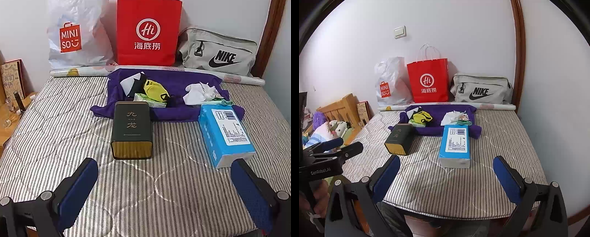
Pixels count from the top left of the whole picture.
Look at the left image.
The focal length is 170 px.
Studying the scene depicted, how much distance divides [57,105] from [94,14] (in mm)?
314

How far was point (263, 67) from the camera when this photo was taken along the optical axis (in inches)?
28.23

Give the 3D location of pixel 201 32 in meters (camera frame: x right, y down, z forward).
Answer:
(0.212, -0.333, 0.566)

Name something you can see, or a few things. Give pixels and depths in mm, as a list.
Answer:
- dark green tin [132, 132]: 325 mm
- grey Nike pouch [219, 54]: 577 mm
- blue box [225, 133]: 334 mm
- red paper bag [148, 32]: 550 mm
- white MINISO plastic bag [77, 32]: 479 mm
- rumpled purple cloth [175, 84]: 564 mm

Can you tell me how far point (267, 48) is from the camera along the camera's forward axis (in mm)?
646

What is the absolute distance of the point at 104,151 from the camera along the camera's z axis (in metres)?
0.362

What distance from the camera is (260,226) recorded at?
0.058 m

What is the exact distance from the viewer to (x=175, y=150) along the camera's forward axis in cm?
37.4

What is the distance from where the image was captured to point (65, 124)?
0.414 meters

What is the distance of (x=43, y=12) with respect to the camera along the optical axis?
54.2 centimetres

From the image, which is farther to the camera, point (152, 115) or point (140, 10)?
point (140, 10)

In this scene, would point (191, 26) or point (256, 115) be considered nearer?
point (256, 115)

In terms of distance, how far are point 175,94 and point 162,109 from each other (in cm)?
13.0

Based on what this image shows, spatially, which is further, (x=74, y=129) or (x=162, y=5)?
(x=162, y=5)

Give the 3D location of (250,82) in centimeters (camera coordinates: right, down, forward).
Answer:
(44.5, -15.1, 60.8)

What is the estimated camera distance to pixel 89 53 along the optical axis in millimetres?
538

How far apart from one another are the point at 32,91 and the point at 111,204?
0.862 metres

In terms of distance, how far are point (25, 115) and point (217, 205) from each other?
0.566m
